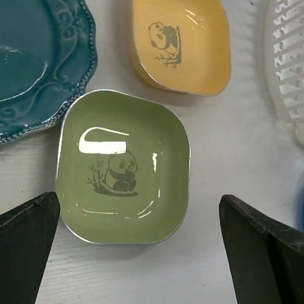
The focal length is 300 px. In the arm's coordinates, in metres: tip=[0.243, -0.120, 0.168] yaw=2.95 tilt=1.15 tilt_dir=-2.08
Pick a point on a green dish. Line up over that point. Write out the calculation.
Green dish: at (122, 168)
Spot straight below the gripper: (50, 206)
Gap right in the image ≈ 0.071 m
Gap up in the image ≈ 0.041 m
Image right, in the arm's axes = (cos(yaw), sin(yaw)) = (cos(2.95), sin(2.95)) = (-0.982, 0.190)
Image up, in the arm's axes = (-sin(yaw), cos(yaw)) = (-0.190, -0.982)
Move = gap right × image right + gap up × image up = 0.071 × (-0.982, 0.190) + 0.041 × (-0.190, -0.982) = (-0.078, -0.027) m
Target = tip + move = (0.243, -0.120) + (-0.078, -0.027) = (0.165, -0.147) m
Length of the move = √((-0.078)² + (-0.027)²) = 0.083 m
Already lined up (within 0.02 m)? 0.083 ≥ 0.02, so no
